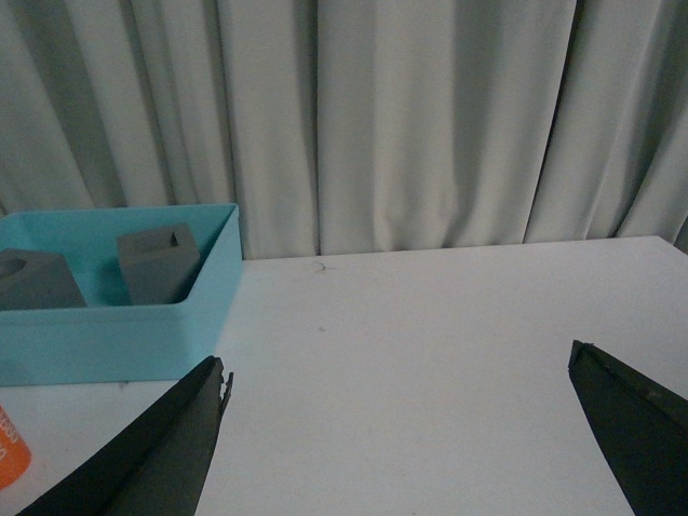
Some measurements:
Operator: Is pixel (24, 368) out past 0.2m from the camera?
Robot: yep
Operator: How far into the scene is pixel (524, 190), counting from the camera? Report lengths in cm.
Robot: around 61.8cm
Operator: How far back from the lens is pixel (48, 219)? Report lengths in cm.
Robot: around 58.8cm
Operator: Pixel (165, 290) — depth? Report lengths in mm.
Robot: around 524mm
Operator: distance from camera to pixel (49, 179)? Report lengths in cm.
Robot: around 56.9cm
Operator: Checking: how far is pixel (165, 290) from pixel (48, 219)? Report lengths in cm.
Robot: around 22.1cm
